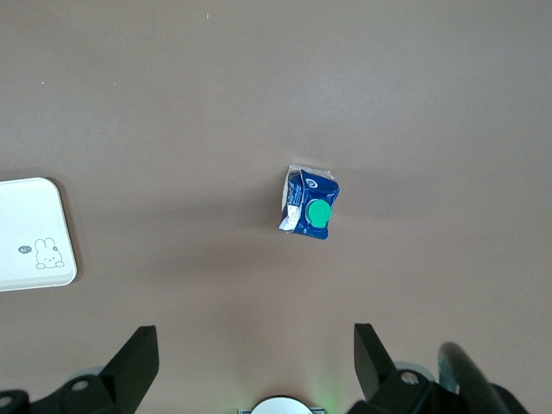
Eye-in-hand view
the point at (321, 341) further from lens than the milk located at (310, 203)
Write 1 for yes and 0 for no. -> 1
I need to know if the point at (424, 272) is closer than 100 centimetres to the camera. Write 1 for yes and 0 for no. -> 1
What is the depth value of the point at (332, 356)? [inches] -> It's about 27.1 inches away.
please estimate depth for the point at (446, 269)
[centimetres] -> I'd estimate 63.9 centimetres.
